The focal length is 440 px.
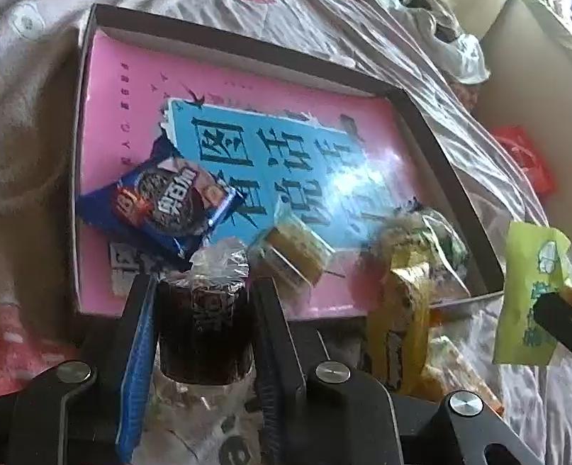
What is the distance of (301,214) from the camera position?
278 mm

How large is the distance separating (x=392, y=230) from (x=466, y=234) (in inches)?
4.10

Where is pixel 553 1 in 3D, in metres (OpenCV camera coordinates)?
(1.236, -0.932, 1.470)

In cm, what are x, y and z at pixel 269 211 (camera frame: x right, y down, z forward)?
(-1.0, -1.3, 26.6)

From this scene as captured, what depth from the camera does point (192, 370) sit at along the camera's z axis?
0.119 metres

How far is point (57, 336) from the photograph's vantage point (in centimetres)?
15.7

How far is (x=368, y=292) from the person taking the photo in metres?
0.271

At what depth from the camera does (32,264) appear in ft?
0.539

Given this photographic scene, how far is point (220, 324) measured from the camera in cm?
11.7

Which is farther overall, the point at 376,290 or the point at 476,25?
the point at 476,25

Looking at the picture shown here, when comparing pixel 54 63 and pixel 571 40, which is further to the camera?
pixel 571 40

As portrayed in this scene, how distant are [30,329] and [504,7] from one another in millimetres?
2037

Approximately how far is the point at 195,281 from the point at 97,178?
126 mm

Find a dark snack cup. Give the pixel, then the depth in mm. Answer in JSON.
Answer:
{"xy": [203, 326], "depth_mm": 116}

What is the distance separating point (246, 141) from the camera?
29.0 cm

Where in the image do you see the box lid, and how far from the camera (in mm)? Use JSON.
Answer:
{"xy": [252, 49], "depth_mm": 327}

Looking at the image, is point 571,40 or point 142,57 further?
point 571,40

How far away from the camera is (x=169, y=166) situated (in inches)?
8.46

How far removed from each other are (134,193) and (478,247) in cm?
27.0
